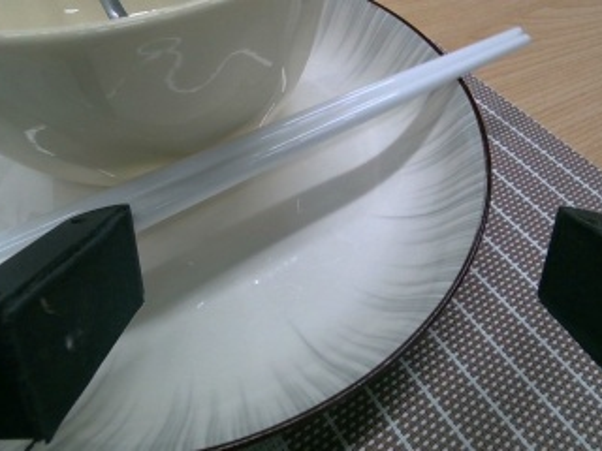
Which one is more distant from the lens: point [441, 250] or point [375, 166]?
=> point [375, 166]
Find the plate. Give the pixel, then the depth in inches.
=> [292, 329], 4 in
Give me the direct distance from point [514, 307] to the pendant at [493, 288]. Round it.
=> I don't see a pendant.
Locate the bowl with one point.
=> [104, 76]
